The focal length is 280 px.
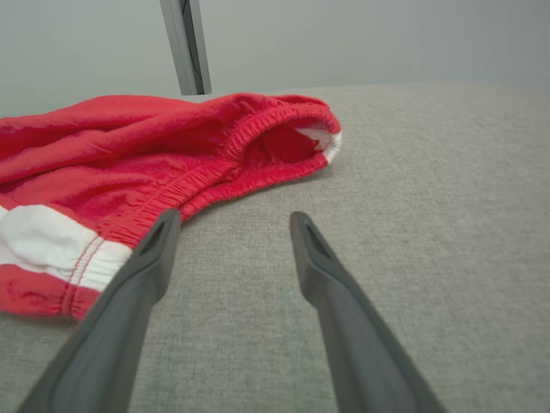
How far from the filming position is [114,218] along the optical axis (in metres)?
0.13

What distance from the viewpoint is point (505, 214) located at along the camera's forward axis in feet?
0.56

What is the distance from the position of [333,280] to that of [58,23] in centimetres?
71.1

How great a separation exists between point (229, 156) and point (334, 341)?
0.435 ft

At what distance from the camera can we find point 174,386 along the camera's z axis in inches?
4.10

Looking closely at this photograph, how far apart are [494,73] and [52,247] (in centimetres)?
77.6

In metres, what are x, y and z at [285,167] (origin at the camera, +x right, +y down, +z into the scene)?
(0.007, -0.026, 0.186)

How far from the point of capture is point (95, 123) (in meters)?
0.17

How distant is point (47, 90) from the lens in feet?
1.85

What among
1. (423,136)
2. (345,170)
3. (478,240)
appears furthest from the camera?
(423,136)

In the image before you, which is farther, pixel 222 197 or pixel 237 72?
pixel 237 72

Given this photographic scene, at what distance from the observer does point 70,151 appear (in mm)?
163

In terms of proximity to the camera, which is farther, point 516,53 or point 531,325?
point 516,53

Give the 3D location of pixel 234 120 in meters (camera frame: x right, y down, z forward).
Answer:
(-0.026, -0.054, 0.174)

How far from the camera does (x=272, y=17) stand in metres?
0.52

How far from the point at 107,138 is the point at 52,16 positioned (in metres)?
0.56

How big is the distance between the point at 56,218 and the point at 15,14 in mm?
662

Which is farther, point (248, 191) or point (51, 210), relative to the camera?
point (248, 191)

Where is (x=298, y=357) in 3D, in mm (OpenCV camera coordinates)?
(9, 60, 114)

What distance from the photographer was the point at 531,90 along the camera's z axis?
311 mm

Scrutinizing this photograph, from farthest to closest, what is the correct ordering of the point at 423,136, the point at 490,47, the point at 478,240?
the point at 490,47 > the point at 423,136 > the point at 478,240

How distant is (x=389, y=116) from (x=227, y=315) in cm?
22.3

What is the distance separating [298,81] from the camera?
1.974 feet
